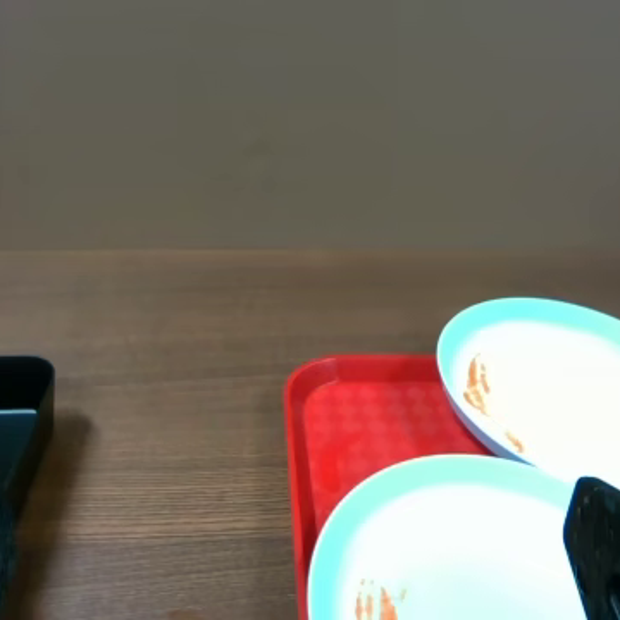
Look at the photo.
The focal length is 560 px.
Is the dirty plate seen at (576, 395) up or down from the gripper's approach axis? down
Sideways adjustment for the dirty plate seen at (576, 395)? 208 mm right
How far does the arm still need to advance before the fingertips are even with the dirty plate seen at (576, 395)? 266 mm
